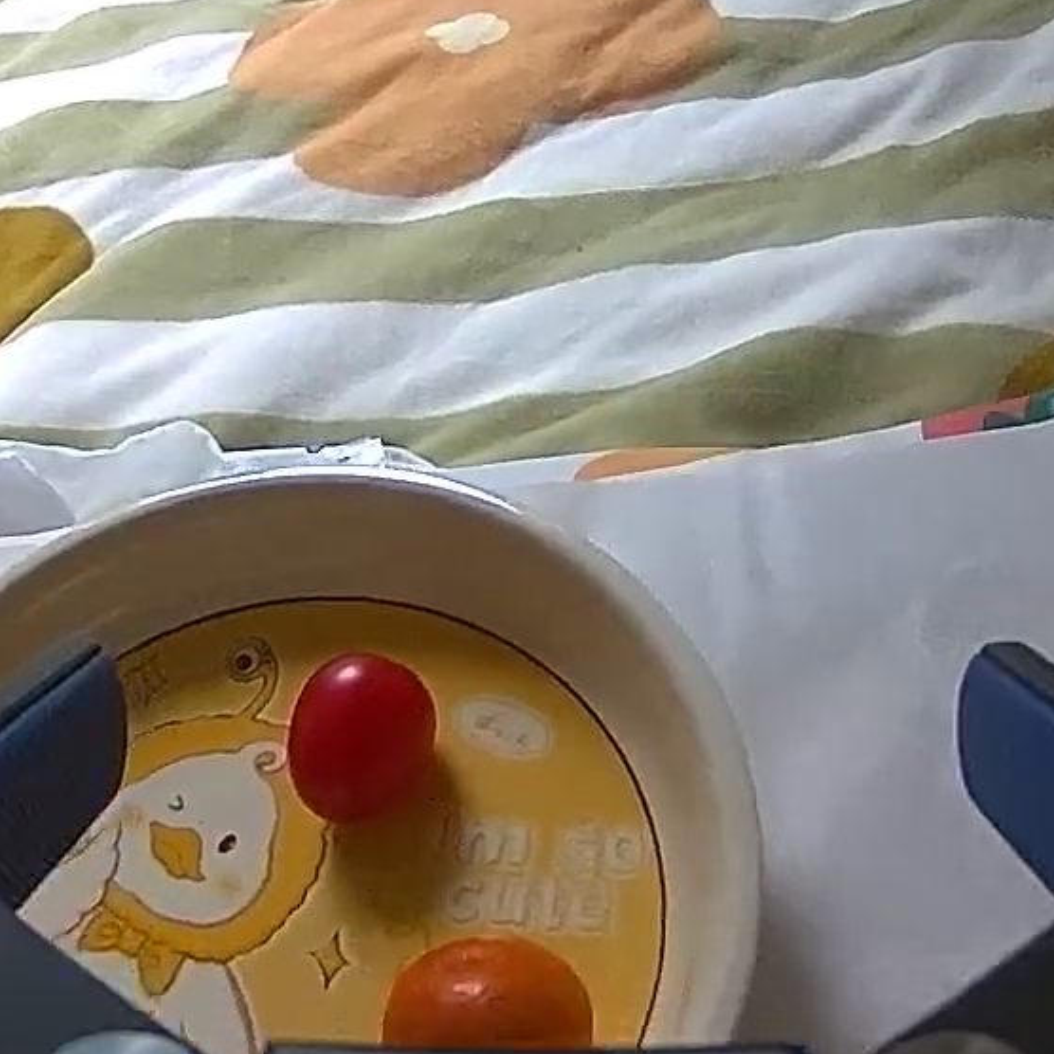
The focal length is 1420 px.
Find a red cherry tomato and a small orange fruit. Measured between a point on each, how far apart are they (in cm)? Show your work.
Red cherry tomato: pixel (361, 713), depth ≈ 27.9 cm
Small orange fruit: pixel (476, 996), depth ≈ 22.3 cm
Difference across the image ≈ 4.4 cm
Depth difference = 27.9 - 22.3 = 5.6 cm
Total distance = √(difference across the image² + depth difference²) = √(4.4² + 5.6²) = 7.1 cm
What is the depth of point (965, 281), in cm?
62.0
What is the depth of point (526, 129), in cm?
78.0
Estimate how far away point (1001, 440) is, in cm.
33.7
